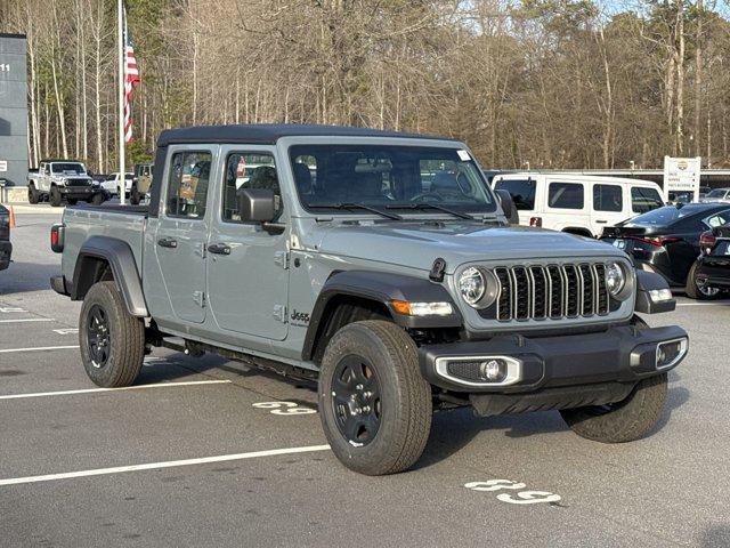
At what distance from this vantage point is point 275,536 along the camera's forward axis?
221 inches

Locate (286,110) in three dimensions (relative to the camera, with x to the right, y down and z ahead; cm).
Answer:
(-246, -516, 3728)

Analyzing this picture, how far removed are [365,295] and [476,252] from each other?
0.66m

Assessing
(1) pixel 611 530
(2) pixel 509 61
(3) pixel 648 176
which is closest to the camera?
(1) pixel 611 530

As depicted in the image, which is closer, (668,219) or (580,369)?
(580,369)

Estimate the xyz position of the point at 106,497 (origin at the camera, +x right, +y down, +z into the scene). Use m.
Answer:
(-1.38, 1.19, 6.30)

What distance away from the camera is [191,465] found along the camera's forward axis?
275 inches

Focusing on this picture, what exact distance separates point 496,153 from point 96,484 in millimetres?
64586

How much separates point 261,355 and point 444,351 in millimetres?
1941

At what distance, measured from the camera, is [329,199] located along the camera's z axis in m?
7.66

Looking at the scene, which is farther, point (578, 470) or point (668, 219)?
point (668, 219)

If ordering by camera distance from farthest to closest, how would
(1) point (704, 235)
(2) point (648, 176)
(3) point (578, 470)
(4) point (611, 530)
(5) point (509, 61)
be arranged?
(5) point (509, 61) → (2) point (648, 176) → (1) point (704, 235) → (3) point (578, 470) → (4) point (611, 530)

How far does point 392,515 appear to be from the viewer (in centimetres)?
595

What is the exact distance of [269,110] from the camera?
3953cm

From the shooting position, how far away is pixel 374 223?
7598 millimetres

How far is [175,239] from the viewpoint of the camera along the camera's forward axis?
864 cm

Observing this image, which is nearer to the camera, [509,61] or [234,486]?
[234,486]

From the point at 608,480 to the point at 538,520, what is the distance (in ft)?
3.15

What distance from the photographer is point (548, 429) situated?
8.04 metres

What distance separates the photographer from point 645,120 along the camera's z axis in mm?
66812

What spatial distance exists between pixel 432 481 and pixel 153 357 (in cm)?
501

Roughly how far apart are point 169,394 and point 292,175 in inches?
97.3

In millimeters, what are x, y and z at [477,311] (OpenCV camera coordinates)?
(616, 203, 6492)
